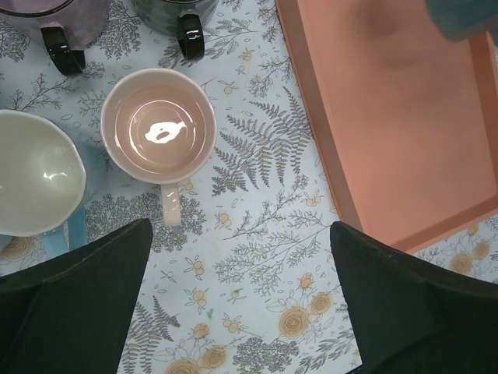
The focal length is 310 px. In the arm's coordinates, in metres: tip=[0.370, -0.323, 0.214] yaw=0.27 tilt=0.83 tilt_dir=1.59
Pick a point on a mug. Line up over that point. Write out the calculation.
Mug: at (52, 171)
Spot straight below the gripper: (196, 192)
Error right in the image ≈ -0.141 m
Error up in the image ≈ 0.023 m
Image right, in the arm's axes = (cos(yaw), sin(yaw)) = (cos(0.27), sin(0.27)) = (0.964, 0.267)
Image up, in the arm's axes = (-sin(yaw), cos(yaw)) = (-0.267, 0.964)
Move = error right × image right + error up × image up = -0.141 × (0.964, 0.267) + 0.023 × (-0.267, 0.964) = (-0.142, -0.015) m
Goal = tip + move = (0.370, -0.323) + (-0.142, -0.015) = (0.228, -0.338) m
Length of the move = √((-0.142)² + (-0.015)²) = 0.143 m
Already lined up (within 0.02 m)? 0.143 ≥ 0.02, so no
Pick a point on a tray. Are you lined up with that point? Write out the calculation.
Tray: at (400, 99)
Spot straight below the gripper: (196, 192)
Error right in the image ≈ 0.239 m
Error up in the image ≈ 0.108 m
Image right, in the arm's axes = (cos(yaw), sin(yaw)) = (cos(0.27), sin(0.27)) = (0.964, 0.267)
Image up, in the arm's axes = (-sin(yaw), cos(yaw)) = (-0.267, 0.964)
Move = error right × image right + error up × image up = 0.239 × (0.964, 0.267) + 0.108 × (-0.267, 0.964) = (0.202, 0.168) m
Goal = tip + move = (0.370, -0.323) + (0.202, 0.168) = (0.572, -0.155) m
Length of the move = √(0.202² + 0.168²) = 0.263 m
Lined up (within 0.02 m)? 0.263 ≥ 0.02, so no
